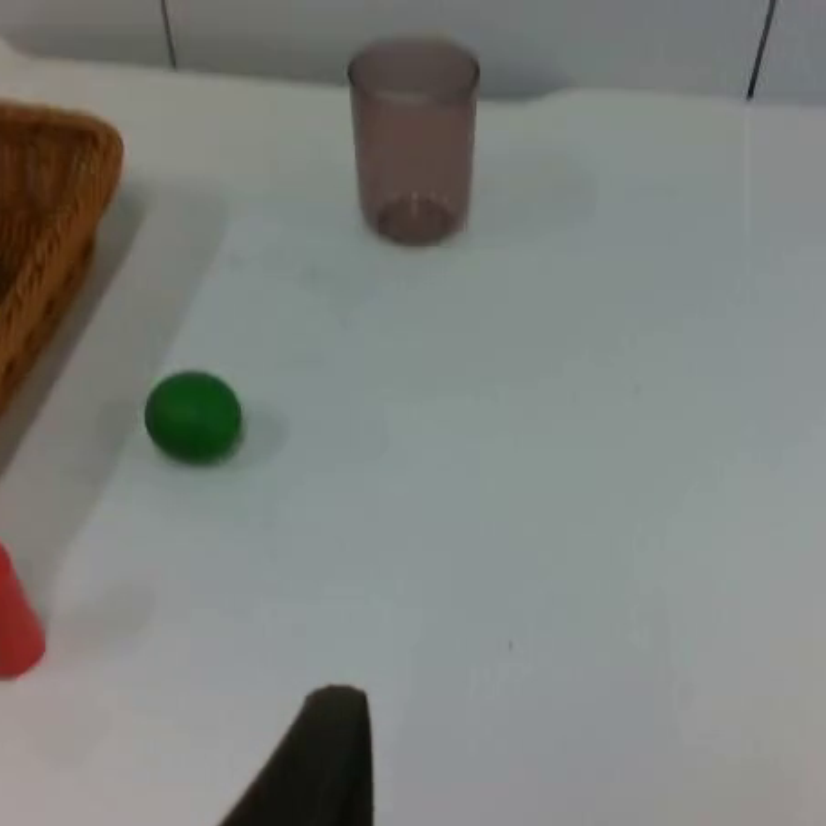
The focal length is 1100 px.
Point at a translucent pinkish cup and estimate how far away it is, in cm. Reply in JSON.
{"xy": [412, 86], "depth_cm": 61.6}
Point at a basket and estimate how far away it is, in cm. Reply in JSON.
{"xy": [0, 176], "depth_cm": 62.6}
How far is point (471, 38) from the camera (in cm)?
75.1
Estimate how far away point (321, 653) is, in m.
0.453
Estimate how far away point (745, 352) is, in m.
0.578
